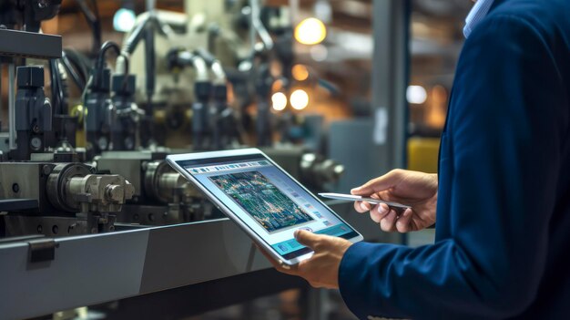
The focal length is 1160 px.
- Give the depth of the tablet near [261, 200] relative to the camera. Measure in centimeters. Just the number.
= 153.1
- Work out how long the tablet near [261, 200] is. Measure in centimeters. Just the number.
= 27.0
